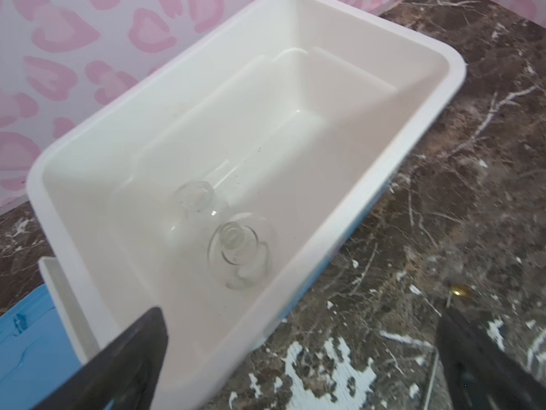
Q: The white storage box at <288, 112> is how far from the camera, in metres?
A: 0.439 metres
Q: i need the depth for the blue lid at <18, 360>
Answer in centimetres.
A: 31.5 centimetres
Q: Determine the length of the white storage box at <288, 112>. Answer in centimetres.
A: 34.5 centimetres
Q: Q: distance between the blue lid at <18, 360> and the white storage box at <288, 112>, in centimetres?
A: 43.3 centimetres
